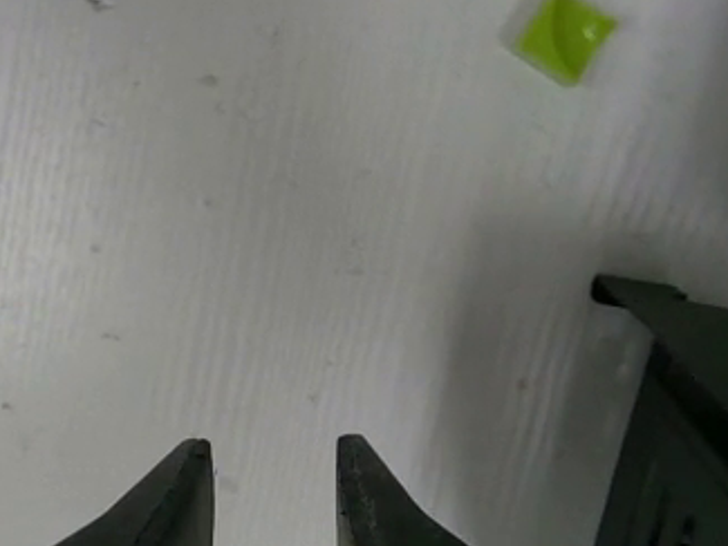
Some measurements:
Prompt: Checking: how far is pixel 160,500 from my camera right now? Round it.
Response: approx. 11 cm

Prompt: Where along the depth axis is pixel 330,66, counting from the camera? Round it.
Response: approx. 21 cm

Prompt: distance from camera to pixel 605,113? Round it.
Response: approx. 21 cm

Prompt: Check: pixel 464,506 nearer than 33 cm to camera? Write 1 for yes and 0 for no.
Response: 1

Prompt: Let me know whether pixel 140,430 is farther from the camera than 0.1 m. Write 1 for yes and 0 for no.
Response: 1

